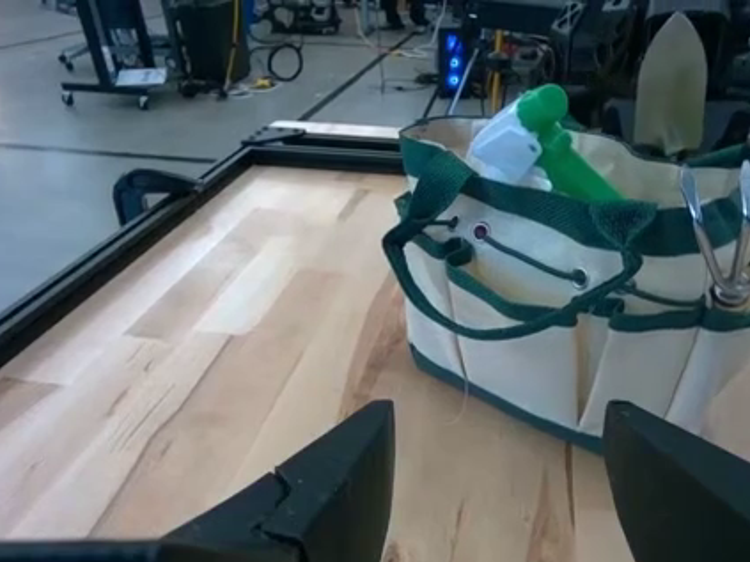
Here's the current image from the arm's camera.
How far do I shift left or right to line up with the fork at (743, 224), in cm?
10 centimetres to the right
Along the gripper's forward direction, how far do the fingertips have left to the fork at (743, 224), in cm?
Roughly 12 centimetres
